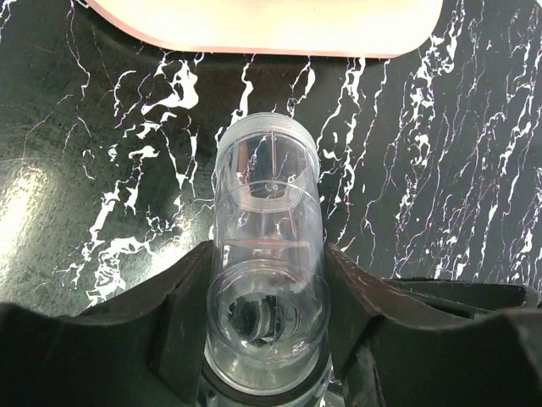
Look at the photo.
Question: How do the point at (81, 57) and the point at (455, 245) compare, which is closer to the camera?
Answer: The point at (81, 57) is closer to the camera.

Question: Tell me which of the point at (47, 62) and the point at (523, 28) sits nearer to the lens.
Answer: the point at (47, 62)

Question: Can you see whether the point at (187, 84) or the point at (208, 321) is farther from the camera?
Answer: The point at (187, 84), by depth.

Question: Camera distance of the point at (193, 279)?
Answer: Somewhere near 3.9 inches.

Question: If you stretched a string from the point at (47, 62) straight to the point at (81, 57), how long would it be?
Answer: Looks like 0.9 inches.

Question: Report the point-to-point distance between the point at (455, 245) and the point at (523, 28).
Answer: Looks like 14.2 inches.

